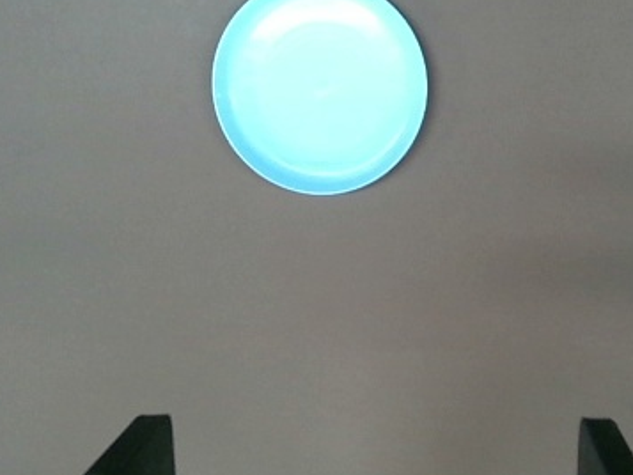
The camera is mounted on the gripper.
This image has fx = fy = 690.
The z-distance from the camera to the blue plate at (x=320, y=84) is 23 in.
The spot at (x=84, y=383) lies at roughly 29 in from the camera.
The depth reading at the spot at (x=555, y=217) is 23 in.
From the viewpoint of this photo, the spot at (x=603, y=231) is 23 in away.
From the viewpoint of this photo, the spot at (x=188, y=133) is 25 in away.
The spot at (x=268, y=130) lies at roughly 24 in from the camera.
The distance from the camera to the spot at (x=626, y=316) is 24 in.
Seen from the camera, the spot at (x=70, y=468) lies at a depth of 30 in.
